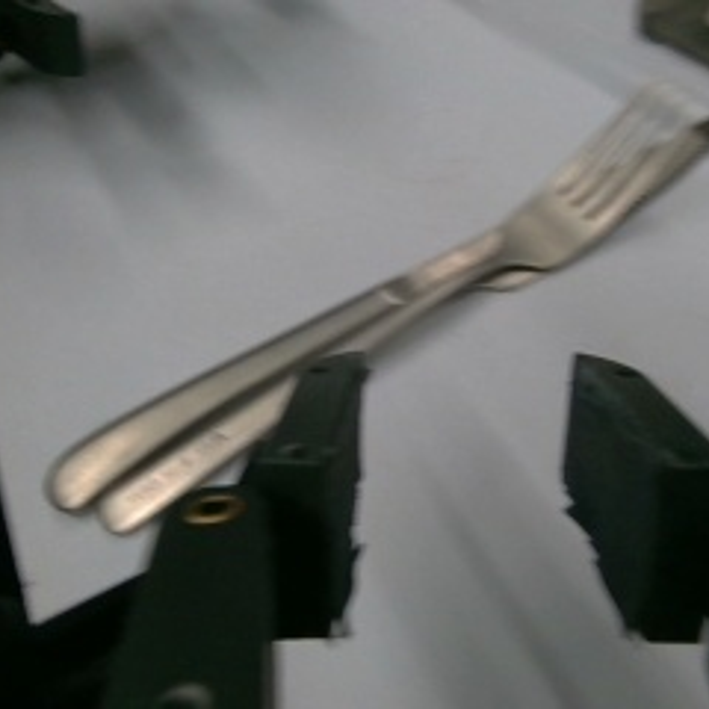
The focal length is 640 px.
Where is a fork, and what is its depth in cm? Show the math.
Location: (556, 228)
Edges: (71, 510), (703, 116)
Size in pixels = √((703 − 71)² + (510 − 116)²) = 745 px
Actual size ≈ 22.3 cm
Distance = focal length × actual size ÷ size in pixels = 640 × 22.3 ÷ 745 = 19.2 cm
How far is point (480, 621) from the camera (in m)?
0.138
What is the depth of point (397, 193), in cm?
21.6
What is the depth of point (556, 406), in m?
0.162
